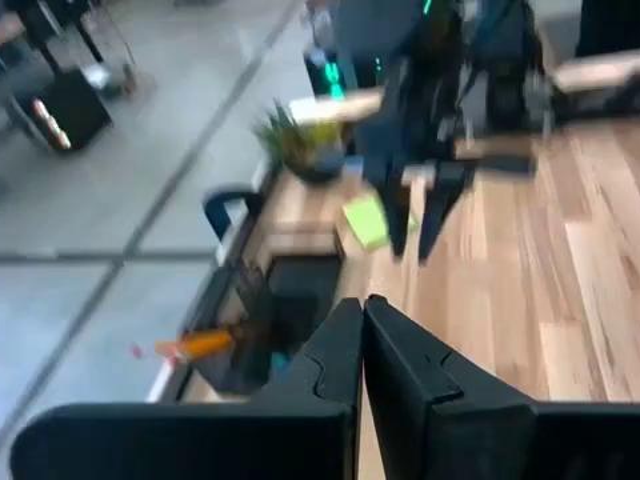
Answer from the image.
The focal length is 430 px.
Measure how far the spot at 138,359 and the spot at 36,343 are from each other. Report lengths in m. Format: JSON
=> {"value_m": 0.6}
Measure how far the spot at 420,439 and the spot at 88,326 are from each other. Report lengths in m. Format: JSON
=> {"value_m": 2.1}
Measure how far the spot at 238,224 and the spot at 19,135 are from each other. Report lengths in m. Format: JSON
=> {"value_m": 4.0}
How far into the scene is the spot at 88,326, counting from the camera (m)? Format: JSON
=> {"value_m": 1.9}
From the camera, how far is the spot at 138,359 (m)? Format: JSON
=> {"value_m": 1.6}
